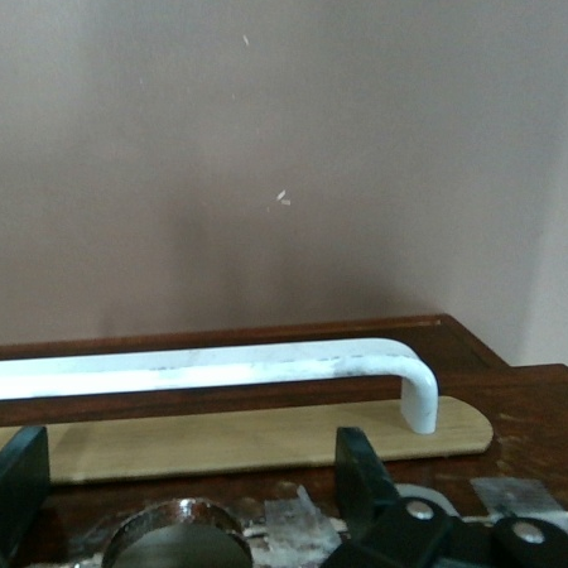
Up or down from the gripper's aim in the wrist cam: how far to the white handle seen at (311, 360), in cm? Format: JSON Use signs: + is up.
Answer:
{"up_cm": 3.3}
how far away is the white handle seen at (311, 360) from the camera in this shot
Answer in cm. Format: JSON
Answer:
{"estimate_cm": 16.0}
gripper to the white handle seen at (311, 360): go left or go right? Format: JSON
Answer:
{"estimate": "right"}
